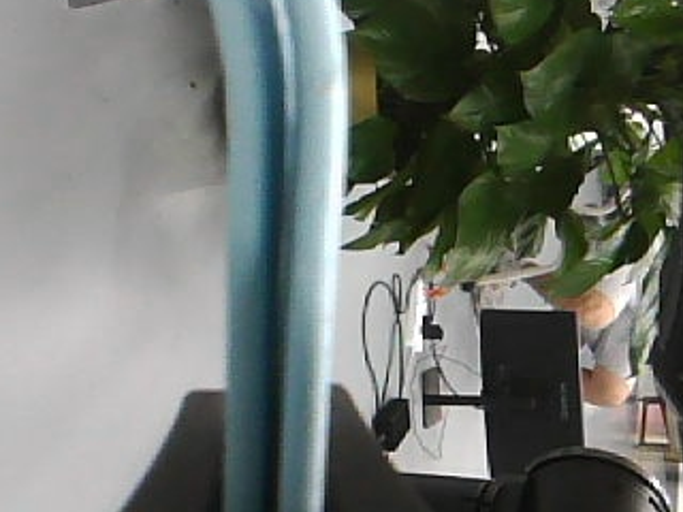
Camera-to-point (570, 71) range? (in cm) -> roughly 158 cm
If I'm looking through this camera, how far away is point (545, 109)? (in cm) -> roughly 160 cm
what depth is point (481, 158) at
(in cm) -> roughly 182 cm
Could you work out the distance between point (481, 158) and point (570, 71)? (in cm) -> roughly 28 cm
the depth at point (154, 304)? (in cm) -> roughly 175 cm
